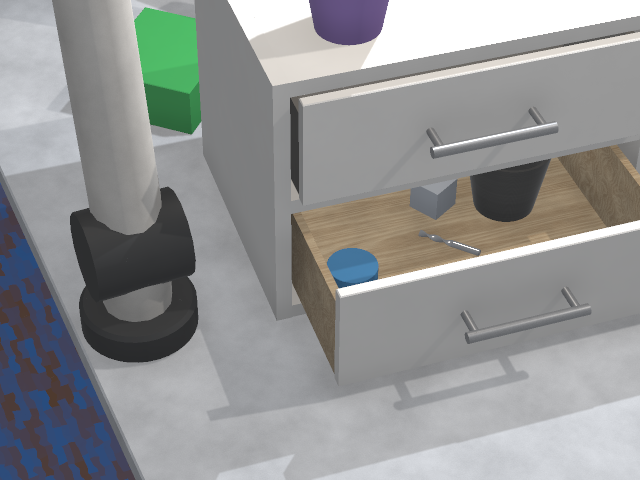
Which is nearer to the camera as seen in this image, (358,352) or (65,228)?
(358,352)

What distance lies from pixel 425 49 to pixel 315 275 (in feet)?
0.76

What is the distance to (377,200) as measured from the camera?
1644 mm

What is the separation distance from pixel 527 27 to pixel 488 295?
24.6 centimetres

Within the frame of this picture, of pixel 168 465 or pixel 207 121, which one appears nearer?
pixel 168 465

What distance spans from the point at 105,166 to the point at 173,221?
0.09 m

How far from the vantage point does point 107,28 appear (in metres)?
1.32

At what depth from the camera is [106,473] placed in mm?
2437

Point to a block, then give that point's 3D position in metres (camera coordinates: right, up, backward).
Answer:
(434, 198), at (0.117, 0.042, -1.604)

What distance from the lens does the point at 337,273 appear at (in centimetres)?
152.2

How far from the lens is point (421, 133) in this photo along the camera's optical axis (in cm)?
142.2

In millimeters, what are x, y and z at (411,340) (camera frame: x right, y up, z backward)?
(84, -92, -1439)

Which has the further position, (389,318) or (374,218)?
(374,218)

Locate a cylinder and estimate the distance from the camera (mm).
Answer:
[352, 267], 1529 mm

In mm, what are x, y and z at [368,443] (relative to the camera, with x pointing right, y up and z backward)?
(44, -184, -1420)

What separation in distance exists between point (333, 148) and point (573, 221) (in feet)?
1.11

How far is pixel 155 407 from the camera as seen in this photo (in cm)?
145.1

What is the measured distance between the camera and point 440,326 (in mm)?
1440

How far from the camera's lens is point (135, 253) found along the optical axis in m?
1.42
